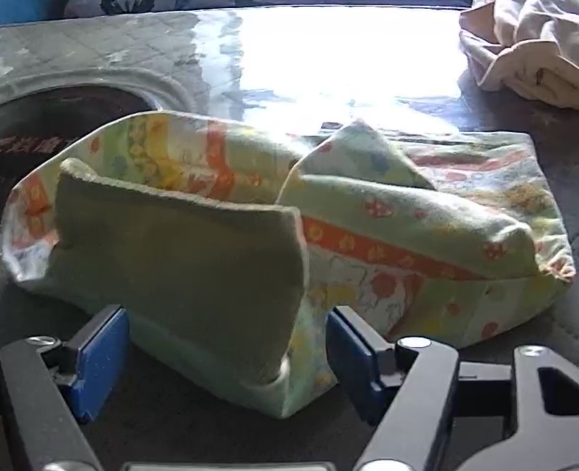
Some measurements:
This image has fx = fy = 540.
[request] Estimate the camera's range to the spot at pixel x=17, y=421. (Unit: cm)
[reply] The camera is 6.6 cm from the spot at pixel x=17, y=421.
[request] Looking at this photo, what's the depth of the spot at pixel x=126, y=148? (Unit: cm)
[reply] That's 29.9 cm.
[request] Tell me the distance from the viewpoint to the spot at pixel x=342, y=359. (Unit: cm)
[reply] Somewhere near 11.5 cm.
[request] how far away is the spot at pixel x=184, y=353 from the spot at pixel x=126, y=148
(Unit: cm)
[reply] The distance is about 15.4 cm.
